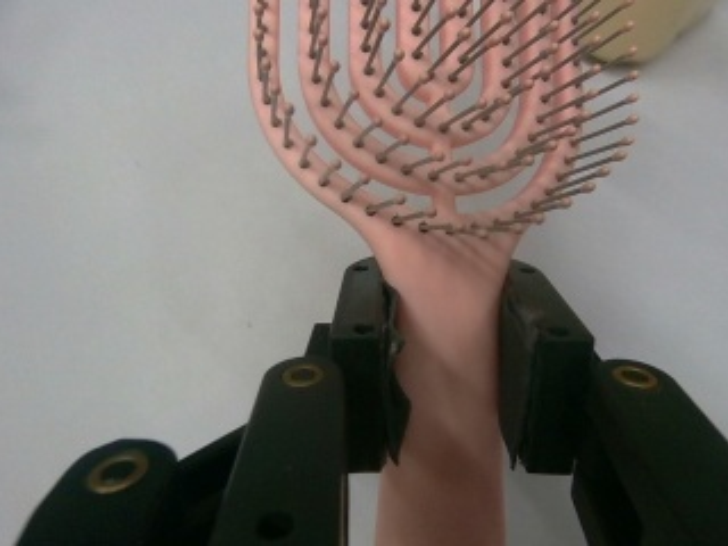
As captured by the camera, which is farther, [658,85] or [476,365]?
[658,85]

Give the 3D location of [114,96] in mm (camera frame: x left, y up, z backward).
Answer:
(108, 77, -220)

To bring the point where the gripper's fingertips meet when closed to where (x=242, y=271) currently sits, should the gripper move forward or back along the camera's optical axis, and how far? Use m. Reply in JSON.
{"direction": "forward", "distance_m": 0.065}

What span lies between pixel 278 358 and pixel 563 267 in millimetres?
101

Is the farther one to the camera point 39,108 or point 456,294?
point 39,108

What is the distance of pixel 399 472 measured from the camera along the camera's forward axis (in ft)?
0.285

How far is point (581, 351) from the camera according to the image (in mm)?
68

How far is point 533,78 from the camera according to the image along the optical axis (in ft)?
0.258

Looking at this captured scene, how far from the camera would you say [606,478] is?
0.065m

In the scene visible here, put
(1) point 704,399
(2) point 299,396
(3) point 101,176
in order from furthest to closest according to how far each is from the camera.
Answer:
1. (3) point 101,176
2. (1) point 704,399
3. (2) point 299,396

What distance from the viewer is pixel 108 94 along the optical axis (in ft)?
0.725

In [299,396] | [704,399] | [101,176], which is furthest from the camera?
[101,176]

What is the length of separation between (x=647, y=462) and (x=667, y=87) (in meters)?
0.205

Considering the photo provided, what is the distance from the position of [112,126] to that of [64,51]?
0.057m

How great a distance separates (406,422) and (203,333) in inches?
4.05

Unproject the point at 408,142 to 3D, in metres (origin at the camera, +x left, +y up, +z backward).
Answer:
(-0.007, 0.021, -0.079)

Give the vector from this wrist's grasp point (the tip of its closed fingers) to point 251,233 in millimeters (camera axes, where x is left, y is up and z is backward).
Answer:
(56, 21, -72)

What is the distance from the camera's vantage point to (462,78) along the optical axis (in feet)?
0.264

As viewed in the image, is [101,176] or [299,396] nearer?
[299,396]

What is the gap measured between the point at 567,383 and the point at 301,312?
11.1 cm

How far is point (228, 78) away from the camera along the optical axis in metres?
0.221

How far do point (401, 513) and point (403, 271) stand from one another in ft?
0.137

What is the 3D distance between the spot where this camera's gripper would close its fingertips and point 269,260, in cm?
8.3

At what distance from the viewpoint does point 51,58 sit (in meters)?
0.234

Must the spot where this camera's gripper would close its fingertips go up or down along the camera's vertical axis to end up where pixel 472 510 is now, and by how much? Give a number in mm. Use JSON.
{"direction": "down", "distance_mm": 34}

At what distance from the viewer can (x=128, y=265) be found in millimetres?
182

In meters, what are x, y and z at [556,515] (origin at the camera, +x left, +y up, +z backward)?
(-0.054, -0.068, -0.135)
